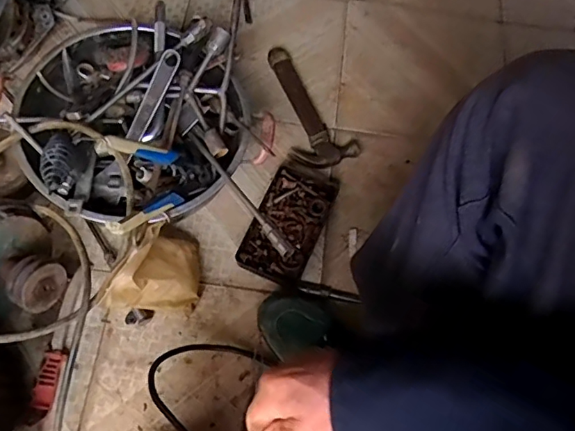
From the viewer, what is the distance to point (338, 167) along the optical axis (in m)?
0.871

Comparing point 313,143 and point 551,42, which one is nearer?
point 313,143

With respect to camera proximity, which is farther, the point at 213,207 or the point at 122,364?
the point at 213,207

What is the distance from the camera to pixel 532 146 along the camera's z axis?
0.320 m

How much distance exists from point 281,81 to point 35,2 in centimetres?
49.9

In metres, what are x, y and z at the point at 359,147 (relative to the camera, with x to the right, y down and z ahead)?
(0.122, -0.118, 0.864)

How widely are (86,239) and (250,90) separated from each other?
40.2cm

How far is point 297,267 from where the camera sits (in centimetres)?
76.6

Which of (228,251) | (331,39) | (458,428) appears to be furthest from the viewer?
(331,39)

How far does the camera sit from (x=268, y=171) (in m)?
0.860

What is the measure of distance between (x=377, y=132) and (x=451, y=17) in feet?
1.215

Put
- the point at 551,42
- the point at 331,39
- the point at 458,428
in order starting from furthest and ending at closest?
the point at 551,42
the point at 331,39
the point at 458,428

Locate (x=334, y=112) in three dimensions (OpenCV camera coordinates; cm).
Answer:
(8.6, -19.1, 92.8)

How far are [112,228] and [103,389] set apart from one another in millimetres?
267

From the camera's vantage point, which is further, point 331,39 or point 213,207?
point 331,39

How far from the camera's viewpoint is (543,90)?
1.047 feet

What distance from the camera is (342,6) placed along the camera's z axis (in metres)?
1.056

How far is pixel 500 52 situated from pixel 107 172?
2.743 ft

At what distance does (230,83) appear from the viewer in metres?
0.770

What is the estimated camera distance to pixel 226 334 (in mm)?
743

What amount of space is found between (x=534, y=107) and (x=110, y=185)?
0.553 meters

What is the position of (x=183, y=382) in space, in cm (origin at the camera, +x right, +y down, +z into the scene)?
(-14.9, 24.0, 71.2)

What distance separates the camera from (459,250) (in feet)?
1.291
